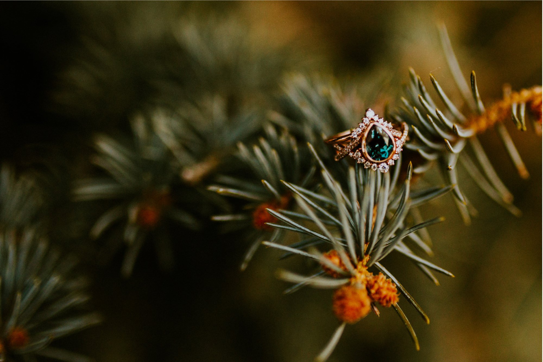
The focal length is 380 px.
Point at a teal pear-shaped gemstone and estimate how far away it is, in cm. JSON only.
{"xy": [378, 144], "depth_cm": 9.5}
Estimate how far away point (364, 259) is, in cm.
8.6
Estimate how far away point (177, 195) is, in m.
0.14
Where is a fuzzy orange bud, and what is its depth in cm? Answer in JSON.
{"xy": [351, 303], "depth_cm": 7.5}
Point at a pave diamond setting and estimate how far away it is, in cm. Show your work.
Location: (375, 143)
Edge pixels: (338, 151), (406, 135)
Size in the image = sqrt((406 - 338)^2 + (151 - 135)^2) = 70 px
True size ≈ 1.8 cm
Depth = focal length * true size / size in the image = 380 * 1.8 / 70 = 9.8 cm
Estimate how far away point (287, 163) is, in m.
0.11
